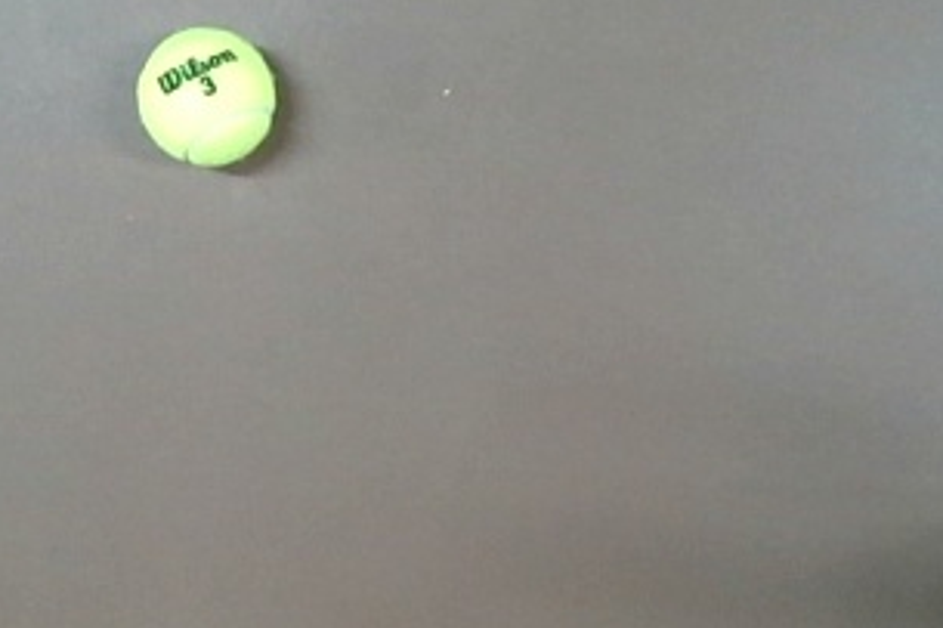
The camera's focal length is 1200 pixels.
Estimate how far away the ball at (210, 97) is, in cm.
59.6
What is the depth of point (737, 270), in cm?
64.2
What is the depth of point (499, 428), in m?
0.66
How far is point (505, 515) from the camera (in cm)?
67.0
